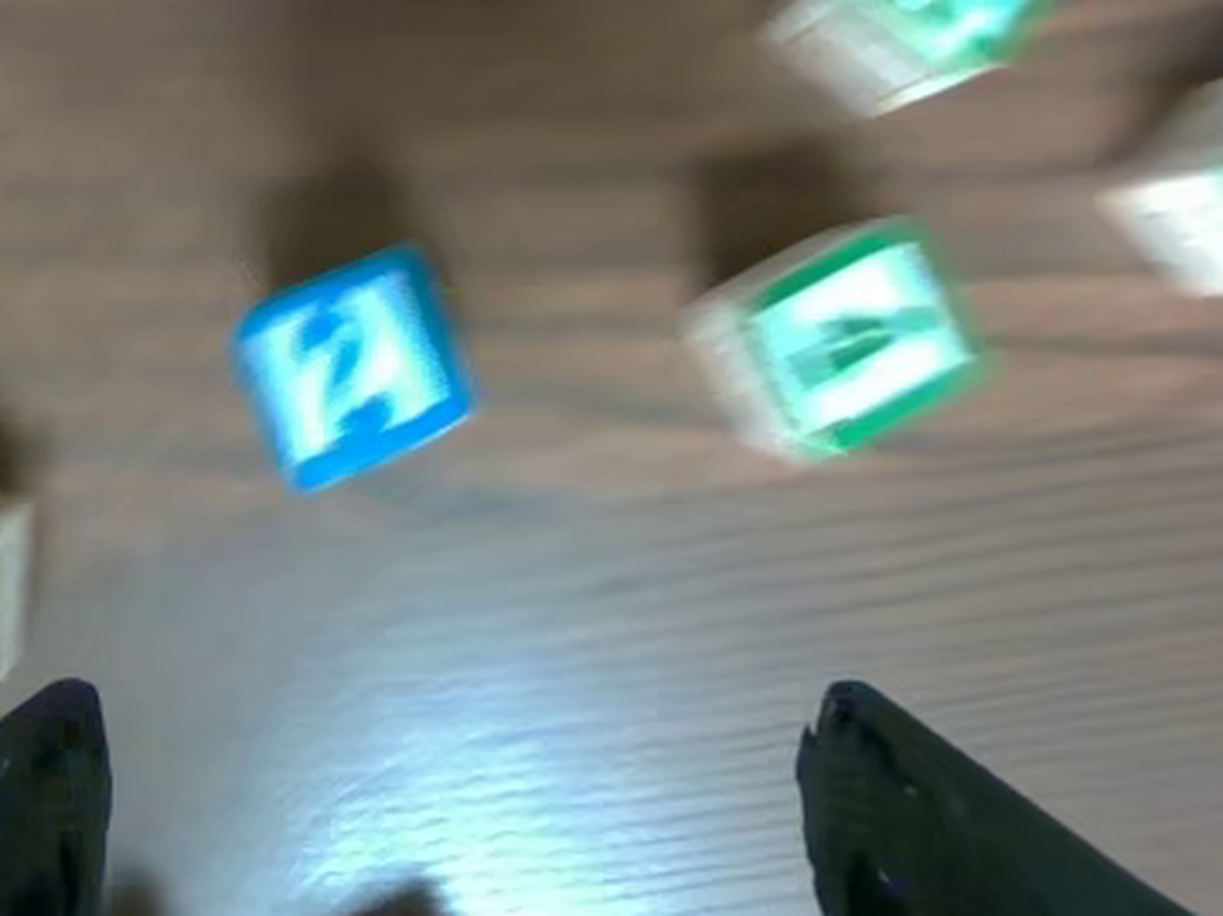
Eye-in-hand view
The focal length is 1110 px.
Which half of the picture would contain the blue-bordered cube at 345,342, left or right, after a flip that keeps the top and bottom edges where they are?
Right.
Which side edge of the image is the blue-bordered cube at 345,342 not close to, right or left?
Right.
